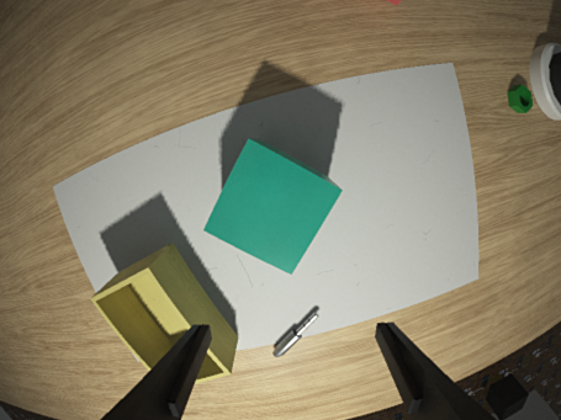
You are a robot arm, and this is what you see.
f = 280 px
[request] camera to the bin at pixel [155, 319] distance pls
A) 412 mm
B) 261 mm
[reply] B
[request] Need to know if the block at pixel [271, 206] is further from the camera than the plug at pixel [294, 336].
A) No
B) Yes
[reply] A
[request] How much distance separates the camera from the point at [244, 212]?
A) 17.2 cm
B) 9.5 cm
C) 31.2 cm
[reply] A
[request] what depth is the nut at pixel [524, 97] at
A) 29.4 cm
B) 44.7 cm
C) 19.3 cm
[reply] C
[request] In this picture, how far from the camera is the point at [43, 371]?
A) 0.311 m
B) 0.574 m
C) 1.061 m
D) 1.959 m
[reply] A
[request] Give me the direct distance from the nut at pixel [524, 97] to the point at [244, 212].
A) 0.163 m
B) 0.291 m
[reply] B
